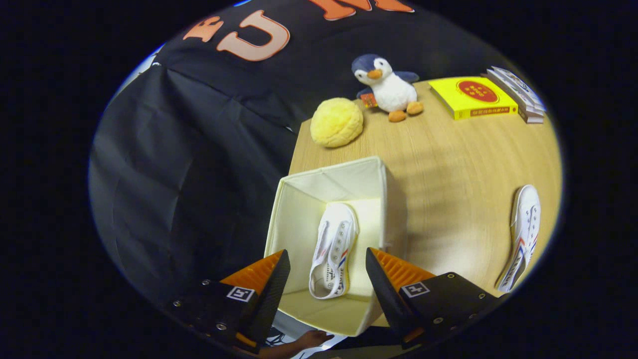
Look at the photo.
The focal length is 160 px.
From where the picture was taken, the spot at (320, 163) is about 51.7 cm away.
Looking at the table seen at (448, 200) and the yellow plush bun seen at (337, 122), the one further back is the yellow plush bun.
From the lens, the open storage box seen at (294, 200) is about 30.0 cm away.
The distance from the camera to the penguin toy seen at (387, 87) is 31.0 cm.
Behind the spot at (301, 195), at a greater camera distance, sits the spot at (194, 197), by 31.8 cm.
